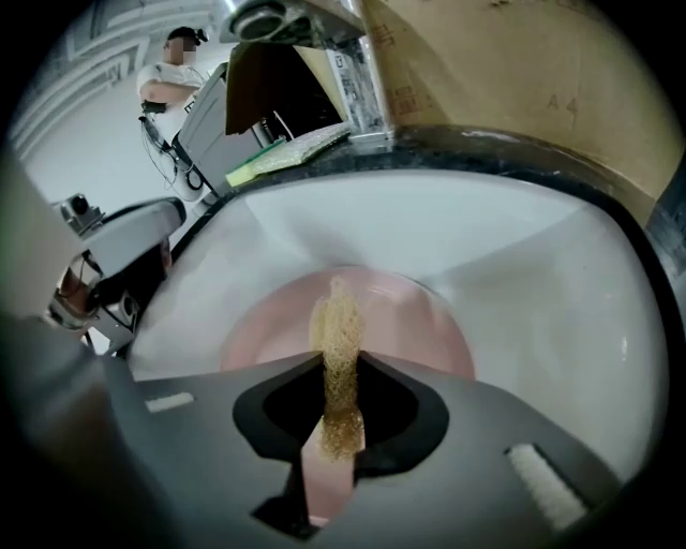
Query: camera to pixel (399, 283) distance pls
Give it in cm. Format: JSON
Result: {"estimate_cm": 18.7}
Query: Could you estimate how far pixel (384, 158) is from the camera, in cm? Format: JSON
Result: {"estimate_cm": 10.2}
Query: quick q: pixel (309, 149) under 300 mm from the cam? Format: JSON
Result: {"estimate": true}
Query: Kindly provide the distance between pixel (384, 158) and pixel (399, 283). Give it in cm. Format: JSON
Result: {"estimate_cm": 13.4}
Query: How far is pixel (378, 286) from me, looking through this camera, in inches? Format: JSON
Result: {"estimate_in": 7.9}
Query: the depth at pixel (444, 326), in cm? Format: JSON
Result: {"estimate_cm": 14.6}
